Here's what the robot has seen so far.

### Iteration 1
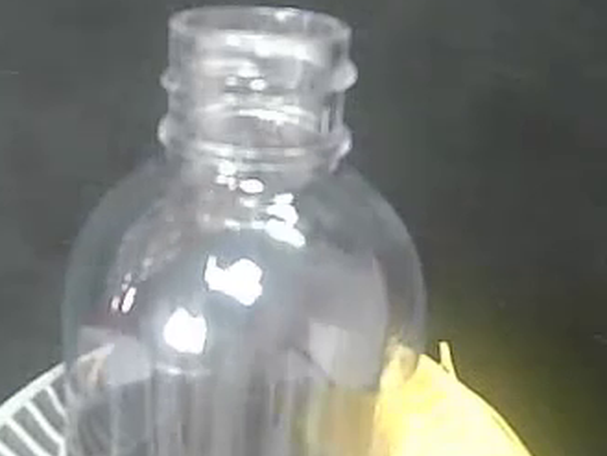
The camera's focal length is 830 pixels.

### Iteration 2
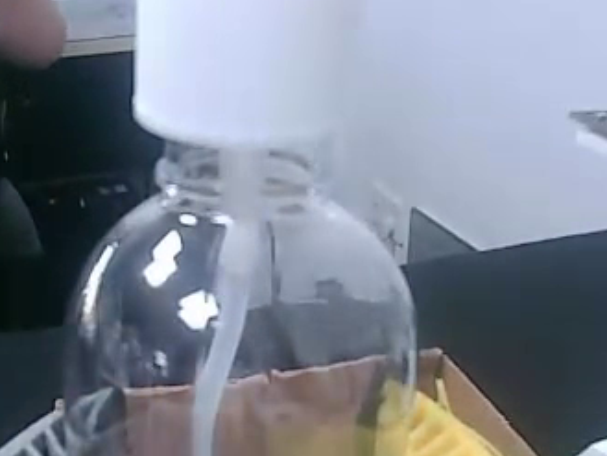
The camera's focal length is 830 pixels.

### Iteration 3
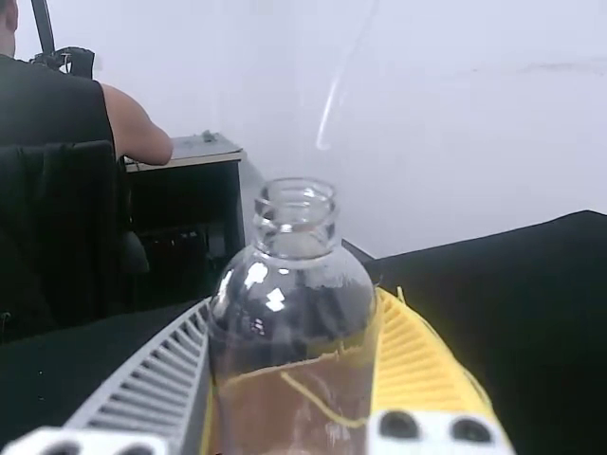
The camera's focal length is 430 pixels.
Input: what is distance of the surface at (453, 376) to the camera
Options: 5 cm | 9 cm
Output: 9 cm
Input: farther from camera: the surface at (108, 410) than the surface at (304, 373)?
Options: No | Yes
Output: No
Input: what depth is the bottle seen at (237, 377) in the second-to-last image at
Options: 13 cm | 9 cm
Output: 9 cm
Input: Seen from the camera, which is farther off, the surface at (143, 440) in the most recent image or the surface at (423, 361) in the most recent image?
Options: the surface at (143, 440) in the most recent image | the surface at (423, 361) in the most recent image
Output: the surface at (423, 361) in the most recent image
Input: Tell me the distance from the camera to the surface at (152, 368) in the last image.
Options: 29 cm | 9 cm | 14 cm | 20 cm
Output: 9 cm
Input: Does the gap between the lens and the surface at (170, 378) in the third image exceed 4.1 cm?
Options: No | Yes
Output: Yes
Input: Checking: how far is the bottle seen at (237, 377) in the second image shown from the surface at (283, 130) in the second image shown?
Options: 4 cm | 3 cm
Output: 3 cm
